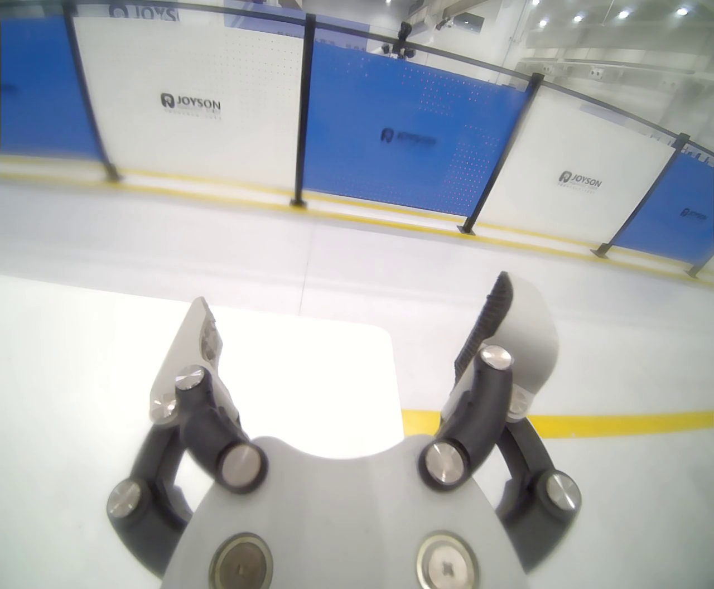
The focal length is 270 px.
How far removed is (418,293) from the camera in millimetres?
1557

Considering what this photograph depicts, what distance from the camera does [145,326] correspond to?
0.416 metres

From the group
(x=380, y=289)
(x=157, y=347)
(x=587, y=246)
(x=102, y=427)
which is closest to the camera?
(x=102, y=427)

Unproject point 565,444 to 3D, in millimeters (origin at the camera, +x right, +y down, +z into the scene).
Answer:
(846, 635, 1005)

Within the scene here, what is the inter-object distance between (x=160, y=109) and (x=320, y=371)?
7.407ft

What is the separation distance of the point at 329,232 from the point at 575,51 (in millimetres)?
2048

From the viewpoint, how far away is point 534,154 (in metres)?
1.933

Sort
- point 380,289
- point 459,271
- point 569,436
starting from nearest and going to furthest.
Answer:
point 569,436, point 380,289, point 459,271

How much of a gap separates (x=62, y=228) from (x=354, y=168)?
1.894m

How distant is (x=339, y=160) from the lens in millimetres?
1943

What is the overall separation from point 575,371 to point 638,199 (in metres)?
1.974

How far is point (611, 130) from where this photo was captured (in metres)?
1.794

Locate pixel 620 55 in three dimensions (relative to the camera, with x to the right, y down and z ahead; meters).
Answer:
(1.826, -1.556, 1.577)

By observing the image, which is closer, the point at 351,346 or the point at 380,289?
the point at 351,346

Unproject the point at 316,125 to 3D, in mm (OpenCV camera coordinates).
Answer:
(-243, -1080, 1798)

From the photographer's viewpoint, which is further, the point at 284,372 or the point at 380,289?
the point at 380,289

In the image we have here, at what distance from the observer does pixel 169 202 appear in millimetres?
1839

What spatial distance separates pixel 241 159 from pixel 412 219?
1.395 meters

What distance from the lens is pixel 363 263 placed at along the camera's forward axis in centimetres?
167.0

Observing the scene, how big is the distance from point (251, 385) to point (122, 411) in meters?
0.157

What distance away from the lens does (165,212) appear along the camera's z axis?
1752 mm

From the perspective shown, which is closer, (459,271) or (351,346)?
(351,346)

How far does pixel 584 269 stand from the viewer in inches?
83.06
